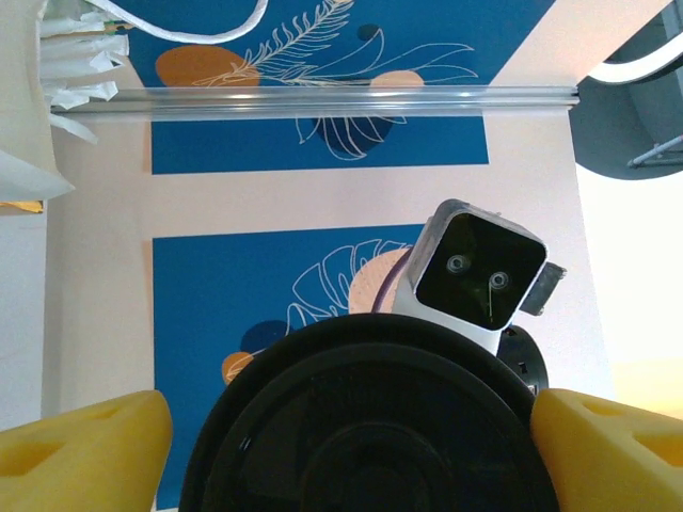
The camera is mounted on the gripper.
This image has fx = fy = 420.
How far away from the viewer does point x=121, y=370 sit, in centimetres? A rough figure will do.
65
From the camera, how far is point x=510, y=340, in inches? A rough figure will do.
10
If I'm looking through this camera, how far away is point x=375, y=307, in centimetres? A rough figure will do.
70
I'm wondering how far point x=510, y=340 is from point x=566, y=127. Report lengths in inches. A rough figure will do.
29
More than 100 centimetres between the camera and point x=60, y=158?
No
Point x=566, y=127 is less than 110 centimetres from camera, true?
Yes
